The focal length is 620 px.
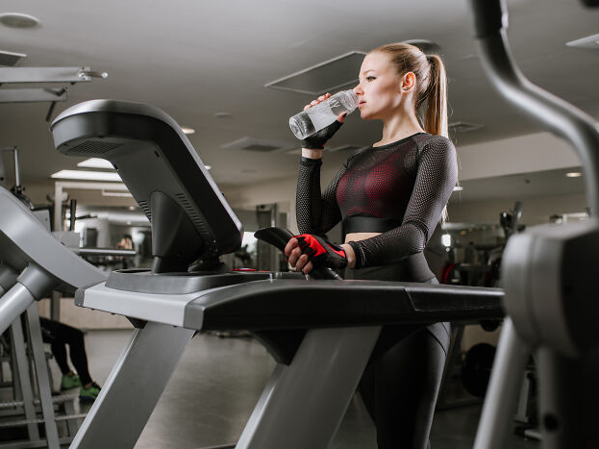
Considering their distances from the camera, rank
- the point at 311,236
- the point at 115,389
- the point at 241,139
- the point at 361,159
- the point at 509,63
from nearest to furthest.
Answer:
the point at 509,63
the point at 311,236
the point at 115,389
the point at 361,159
the point at 241,139

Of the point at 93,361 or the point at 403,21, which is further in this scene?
the point at 93,361

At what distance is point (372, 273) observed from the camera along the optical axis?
1238 millimetres

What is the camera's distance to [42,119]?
643cm

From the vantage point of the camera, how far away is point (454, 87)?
5138mm

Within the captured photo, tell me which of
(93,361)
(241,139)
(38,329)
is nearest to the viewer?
(38,329)

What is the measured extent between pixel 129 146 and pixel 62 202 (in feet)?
19.2

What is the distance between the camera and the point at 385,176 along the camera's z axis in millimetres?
1292

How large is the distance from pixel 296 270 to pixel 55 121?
45 centimetres

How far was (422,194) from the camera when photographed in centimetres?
120

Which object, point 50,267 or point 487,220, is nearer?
point 50,267

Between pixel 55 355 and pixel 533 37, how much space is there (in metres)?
3.81

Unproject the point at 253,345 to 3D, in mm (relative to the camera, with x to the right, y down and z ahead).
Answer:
(-560, 1469, 7554)

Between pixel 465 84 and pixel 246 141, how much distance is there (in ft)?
9.91

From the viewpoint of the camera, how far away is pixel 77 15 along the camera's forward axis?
3.72 meters

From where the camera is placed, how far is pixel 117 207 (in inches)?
448

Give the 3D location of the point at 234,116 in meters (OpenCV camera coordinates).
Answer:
(-0.66, -1.08, 6.26)

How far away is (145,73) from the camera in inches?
192

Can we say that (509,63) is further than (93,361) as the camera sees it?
No

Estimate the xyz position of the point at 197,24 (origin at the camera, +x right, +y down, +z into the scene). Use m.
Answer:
(-0.63, -1.23, 3.84)

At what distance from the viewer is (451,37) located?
4040 millimetres

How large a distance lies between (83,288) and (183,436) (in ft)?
8.32

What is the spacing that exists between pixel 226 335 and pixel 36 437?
560 cm
